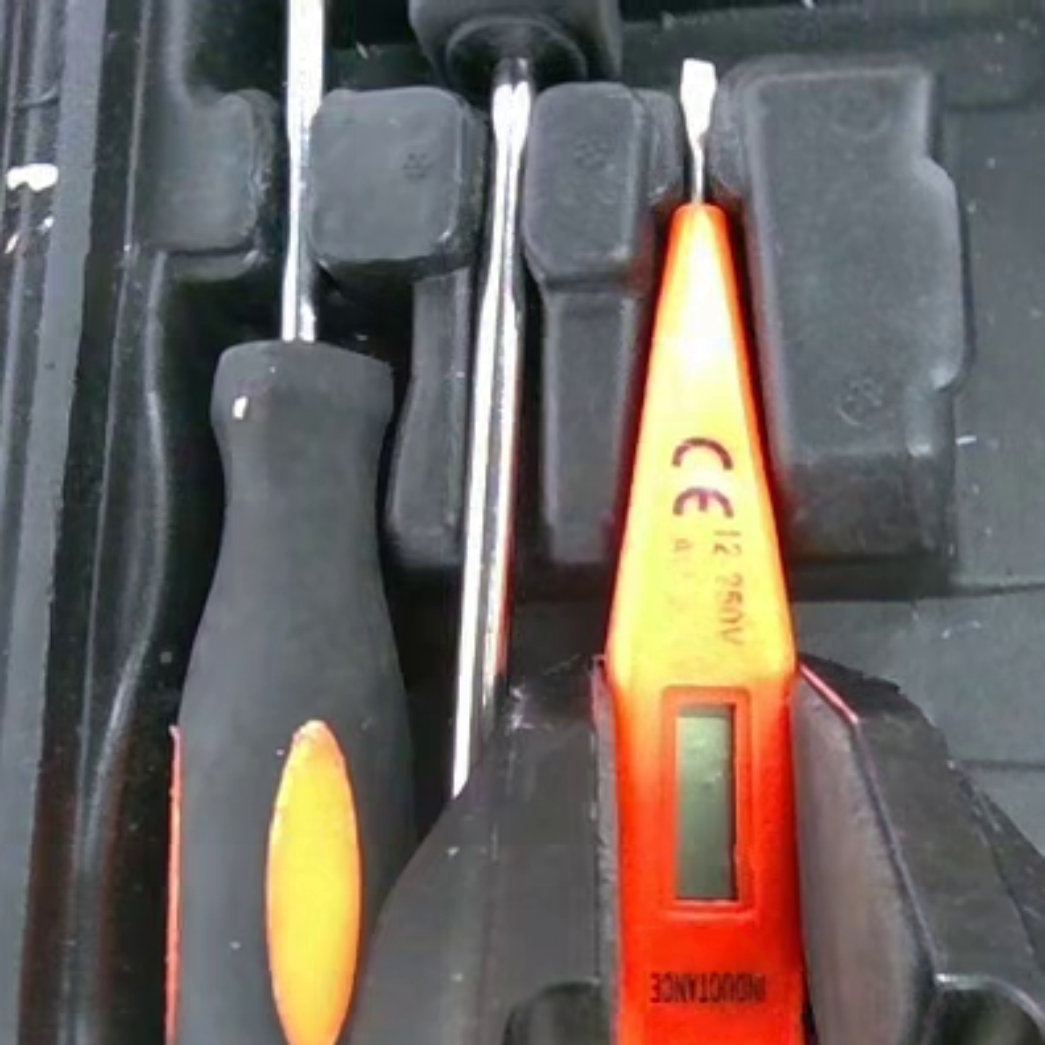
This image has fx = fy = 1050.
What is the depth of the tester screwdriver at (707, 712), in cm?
8.8
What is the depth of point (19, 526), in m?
0.100
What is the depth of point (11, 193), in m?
0.106
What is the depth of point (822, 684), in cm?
8.9
